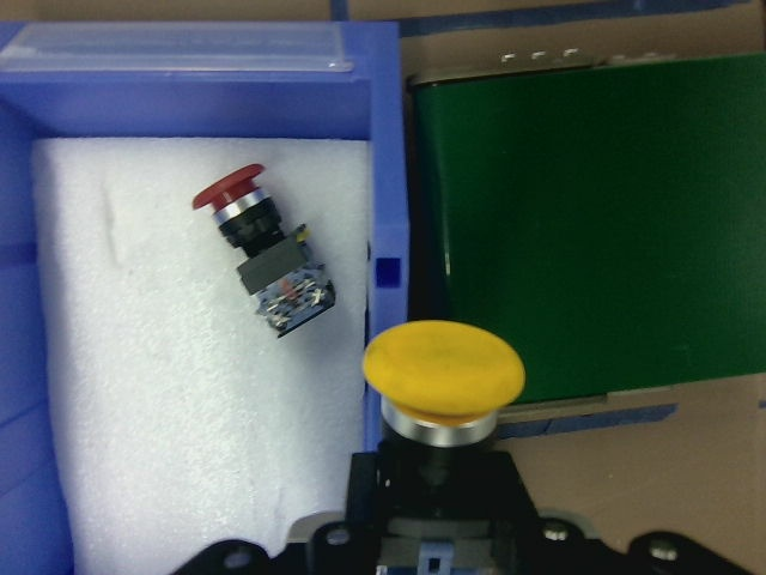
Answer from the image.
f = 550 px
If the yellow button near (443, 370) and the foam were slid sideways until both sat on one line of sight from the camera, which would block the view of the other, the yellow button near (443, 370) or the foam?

the yellow button

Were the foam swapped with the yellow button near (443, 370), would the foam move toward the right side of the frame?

yes

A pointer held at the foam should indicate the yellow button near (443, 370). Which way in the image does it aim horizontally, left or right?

right

